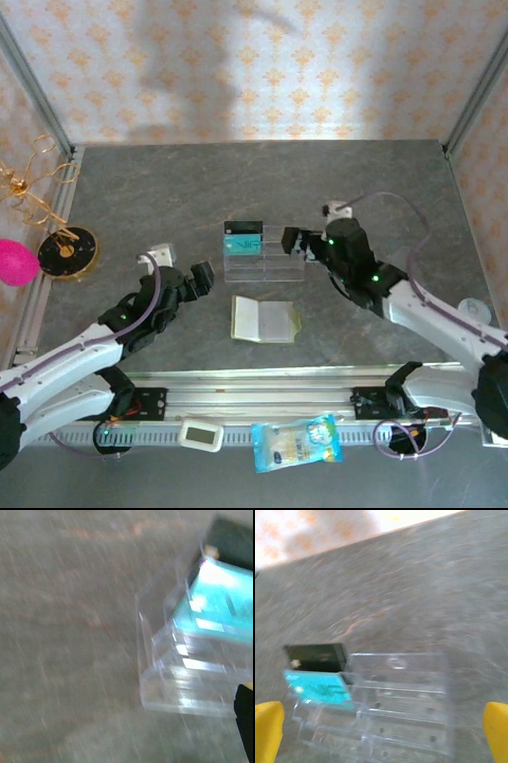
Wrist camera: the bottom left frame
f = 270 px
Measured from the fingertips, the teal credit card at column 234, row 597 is 0.152 m away.
